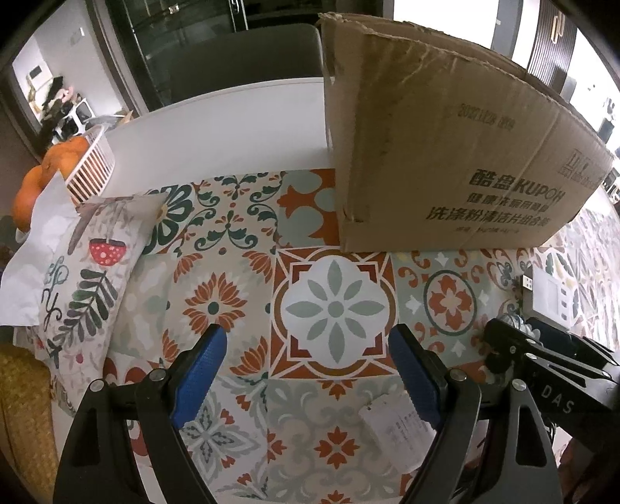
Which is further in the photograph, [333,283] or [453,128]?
[333,283]

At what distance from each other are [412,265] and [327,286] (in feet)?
0.233

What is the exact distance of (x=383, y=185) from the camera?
10.9 cm

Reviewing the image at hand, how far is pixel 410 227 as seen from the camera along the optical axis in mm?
143

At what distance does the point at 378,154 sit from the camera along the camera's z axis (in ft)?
0.298

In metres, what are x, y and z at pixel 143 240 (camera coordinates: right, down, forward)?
(-0.161, -0.022, 0.195)

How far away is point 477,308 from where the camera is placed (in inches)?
6.15

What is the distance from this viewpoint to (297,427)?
0.132 meters

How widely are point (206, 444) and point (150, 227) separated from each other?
0.201 meters

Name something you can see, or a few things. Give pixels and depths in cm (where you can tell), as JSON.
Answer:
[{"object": "brown cardboard box", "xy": [446, 155], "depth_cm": 8.6}, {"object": "woven mat", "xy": [23, 419]}, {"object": "printed cushion", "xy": [85, 271]}, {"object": "small white labelled box", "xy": [395, 427], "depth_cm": 9.1}]

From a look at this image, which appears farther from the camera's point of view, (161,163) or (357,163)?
(161,163)

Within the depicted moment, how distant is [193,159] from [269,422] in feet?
0.975

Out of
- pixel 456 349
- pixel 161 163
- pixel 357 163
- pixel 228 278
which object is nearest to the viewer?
pixel 357 163

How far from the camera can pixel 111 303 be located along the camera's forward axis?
0.151 m

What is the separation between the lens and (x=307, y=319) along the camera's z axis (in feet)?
0.542

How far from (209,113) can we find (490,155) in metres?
0.404

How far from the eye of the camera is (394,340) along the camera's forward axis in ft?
0.352

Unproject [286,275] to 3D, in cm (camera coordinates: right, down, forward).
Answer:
(-1.6, 0.9, 18.1)
